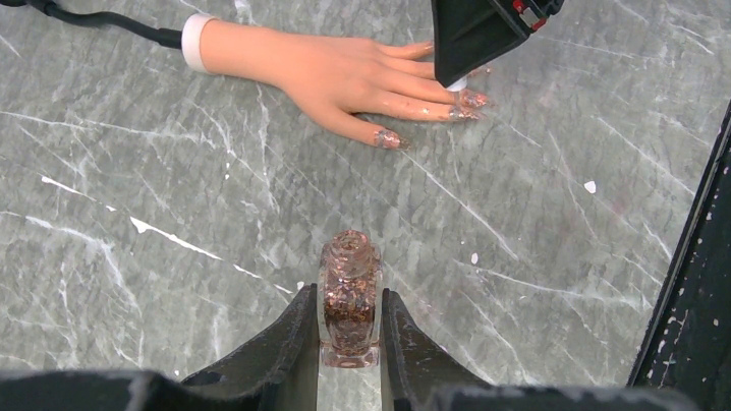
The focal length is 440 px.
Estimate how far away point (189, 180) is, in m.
0.399
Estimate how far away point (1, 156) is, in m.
0.437
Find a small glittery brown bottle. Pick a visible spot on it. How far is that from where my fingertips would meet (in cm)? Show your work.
Where the fingertips would meet: pixel (355, 298), depth ≈ 14.9 cm
Small glittery brown bottle: pixel (348, 279), depth ≈ 13.3 cm
Forward = object depth - fingertip depth = 13.3 - 14.9 = -1.6 cm
Right of the fingertips ≈ -0.1 cm
Down from the fingertips ≈ -0.8 cm
Distance = sqrt(forward^2 + right^2 + down^2) = sqrt((-1.6)^2 + (-0.1)^2 + (-0.8)^2) = 1.8 cm
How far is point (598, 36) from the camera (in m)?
0.365
